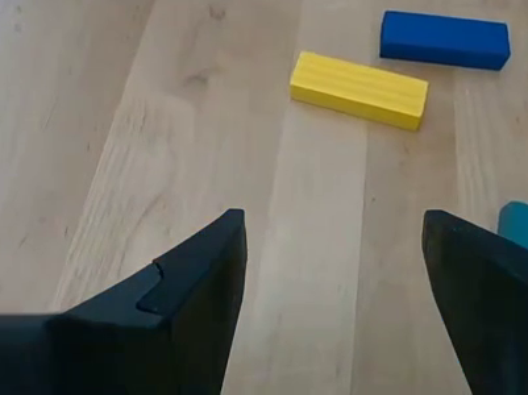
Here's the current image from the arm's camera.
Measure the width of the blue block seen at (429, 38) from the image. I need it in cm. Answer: About 2.7 centimeters.
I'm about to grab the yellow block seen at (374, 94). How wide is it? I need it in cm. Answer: 2.7 centimeters, roughly.
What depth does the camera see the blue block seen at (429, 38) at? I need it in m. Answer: 0.241 meters from the camera.
